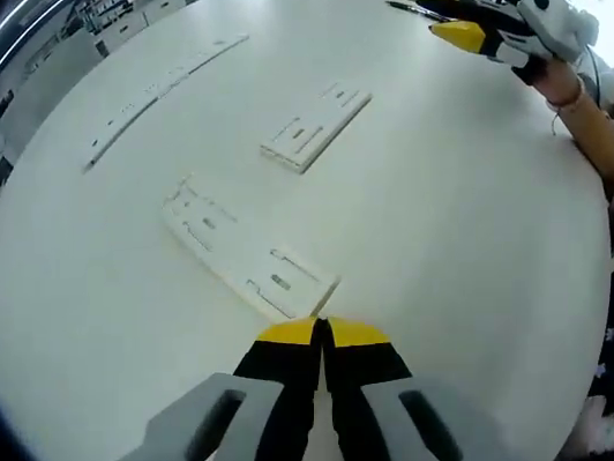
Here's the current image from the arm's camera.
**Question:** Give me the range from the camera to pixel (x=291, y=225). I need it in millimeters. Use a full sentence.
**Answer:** Along the camera's viewing axis, pixel (x=291, y=225) is 152 mm out.

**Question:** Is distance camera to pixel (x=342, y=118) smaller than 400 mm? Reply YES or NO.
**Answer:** YES

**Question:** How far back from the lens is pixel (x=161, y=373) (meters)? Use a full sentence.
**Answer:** From the viewpoint of this photo, pixel (x=161, y=373) is 0.121 m away.

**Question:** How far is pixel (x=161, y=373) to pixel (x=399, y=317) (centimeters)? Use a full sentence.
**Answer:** As the crow flies, pixel (x=161, y=373) to pixel (x=399, y=317) is 16.0 cm.

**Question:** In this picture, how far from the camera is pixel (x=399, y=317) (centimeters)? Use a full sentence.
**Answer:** The depth of pixel (x=399, y=317) is 12.6 cm.

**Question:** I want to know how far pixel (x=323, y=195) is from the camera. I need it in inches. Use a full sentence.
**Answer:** Pixel (x=323, y=195) appears at a camera distance of 6.3 in.

